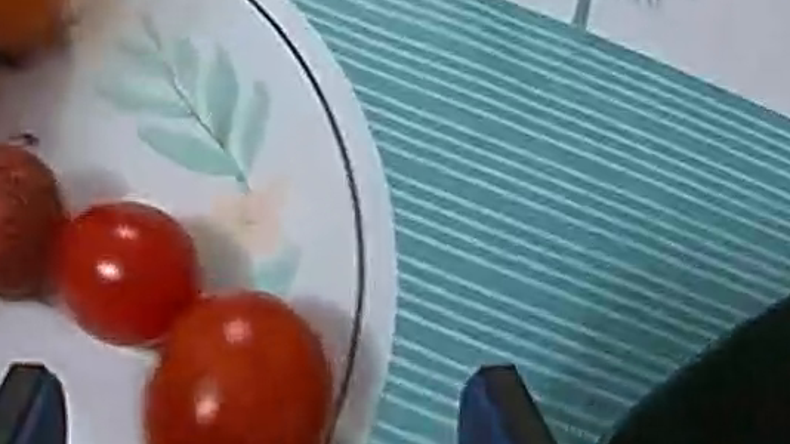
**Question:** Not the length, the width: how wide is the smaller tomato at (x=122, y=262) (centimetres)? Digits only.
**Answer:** 2.6

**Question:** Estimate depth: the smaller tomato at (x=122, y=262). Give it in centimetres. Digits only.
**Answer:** 15.7

